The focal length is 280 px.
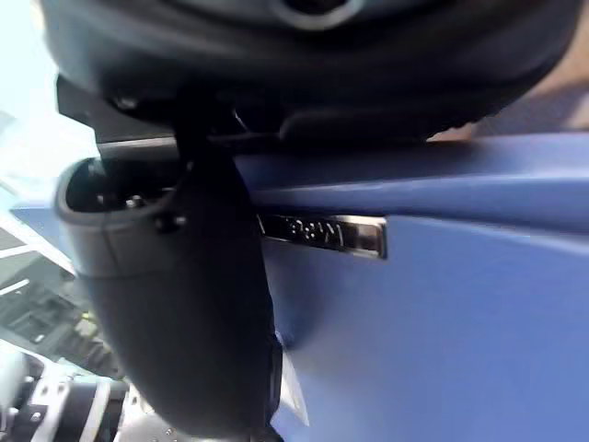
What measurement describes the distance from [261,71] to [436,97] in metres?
0.03

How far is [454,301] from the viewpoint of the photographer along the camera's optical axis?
6.2cm

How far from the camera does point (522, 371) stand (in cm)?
6.3

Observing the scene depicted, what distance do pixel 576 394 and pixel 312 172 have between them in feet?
0.26

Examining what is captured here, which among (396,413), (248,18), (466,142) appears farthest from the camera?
(396,413)

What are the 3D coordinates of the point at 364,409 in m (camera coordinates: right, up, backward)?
(0.025, -0.072, -0.108)

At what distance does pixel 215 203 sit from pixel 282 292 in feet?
0.14

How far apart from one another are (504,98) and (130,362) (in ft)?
0.32

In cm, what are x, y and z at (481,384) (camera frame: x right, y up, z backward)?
(4.7, -4.1, -7.1)

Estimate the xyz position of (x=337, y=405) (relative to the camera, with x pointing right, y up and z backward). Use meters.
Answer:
(0.015, -0.075, -0.116)

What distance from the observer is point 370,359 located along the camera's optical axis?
0.09 metres

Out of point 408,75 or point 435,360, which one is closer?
point 408,75

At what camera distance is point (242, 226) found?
0.217 feet

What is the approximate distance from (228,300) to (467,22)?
0.07 metres

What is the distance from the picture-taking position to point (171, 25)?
0.04 m

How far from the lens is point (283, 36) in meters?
0.04

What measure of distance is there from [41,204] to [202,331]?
5.54 inches

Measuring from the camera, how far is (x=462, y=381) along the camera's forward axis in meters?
0.07

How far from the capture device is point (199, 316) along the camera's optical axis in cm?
6.1

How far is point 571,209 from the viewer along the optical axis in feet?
0.15

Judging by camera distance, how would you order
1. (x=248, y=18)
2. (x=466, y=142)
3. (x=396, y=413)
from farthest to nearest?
(x=396, y=413) → (x=466, y=142) → (x=248, y=18)

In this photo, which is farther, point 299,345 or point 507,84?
point 299,345
